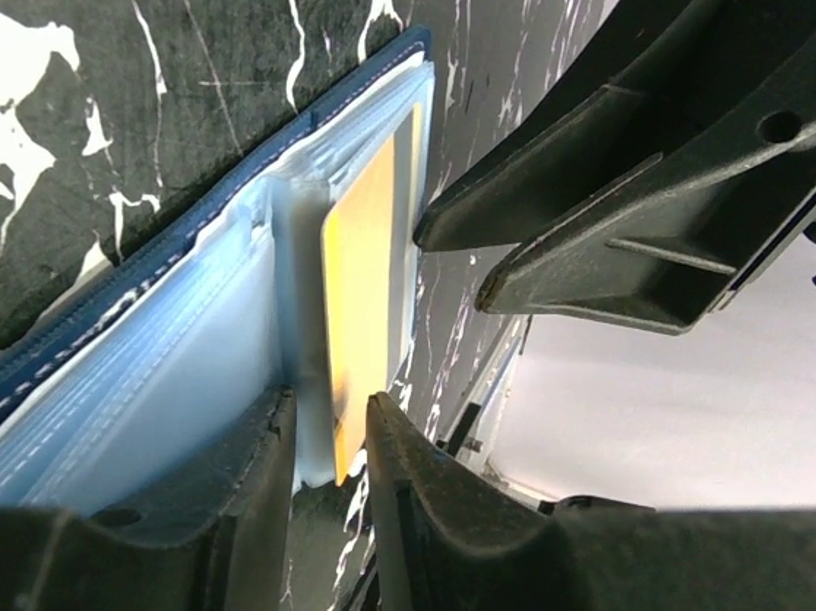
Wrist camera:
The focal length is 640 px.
The arm's lateral step to align the jaws with the orange credit card near (360, 306) is 8 mm to the right.
The distance from the camera to the orange credit card near (360, 306) is 148 mm.
